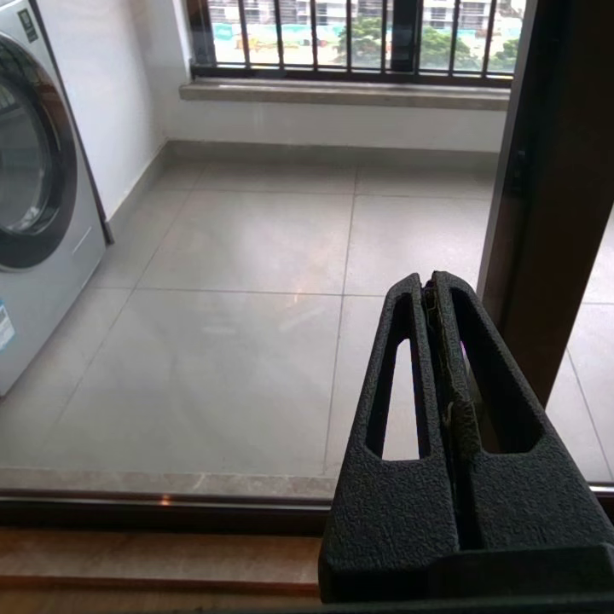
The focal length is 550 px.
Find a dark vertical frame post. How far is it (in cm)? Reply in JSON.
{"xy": [573, 124], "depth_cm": 51.6}
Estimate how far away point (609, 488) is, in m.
1.031
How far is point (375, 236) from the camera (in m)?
1.827
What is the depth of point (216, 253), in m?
1.721
